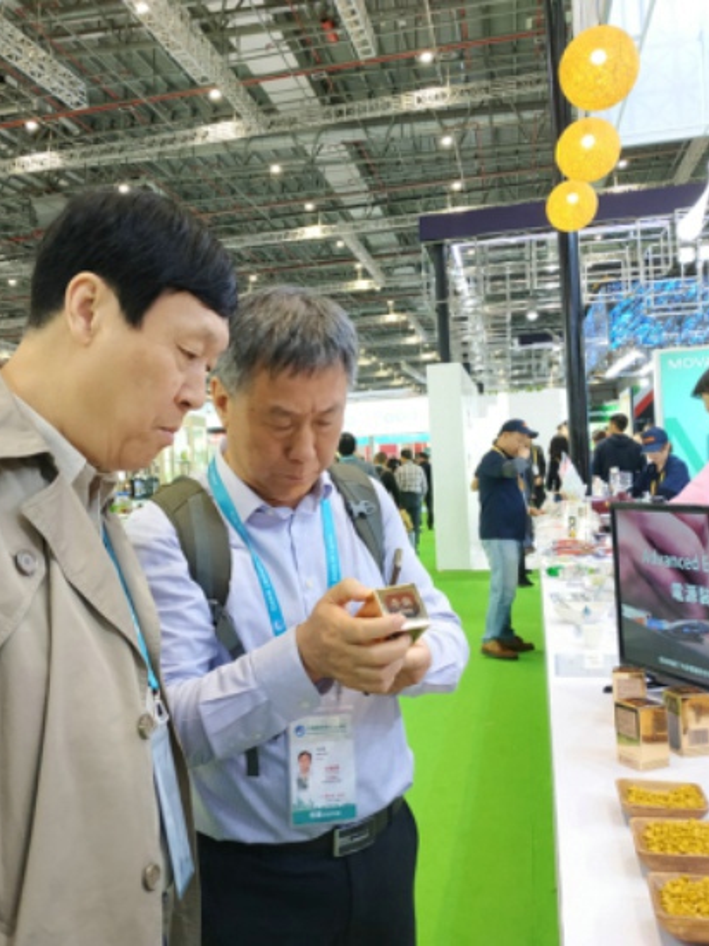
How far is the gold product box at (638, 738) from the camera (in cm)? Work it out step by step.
Edge pixels: (642, 698), (642, 770)
Physical size ≈ 10.7 cm
Size in the image = 770 − 698 = 72 px
Focal length ≈ 870 px
Distance from the camera = focal length × physical size ÷ size in the image = 870 × 10.7 ÷ 72 = 129.3 cm
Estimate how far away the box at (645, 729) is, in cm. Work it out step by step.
Edge pixels: (641, 698), (641, 770)
Physical size ≈ 10.7 cm
Size in the image = 770 − 698 = 72 px
Distance from the camera = focal length × physical size ÷ size in the image = 870 × 10.7 ÷ 72 = 129.3 cm
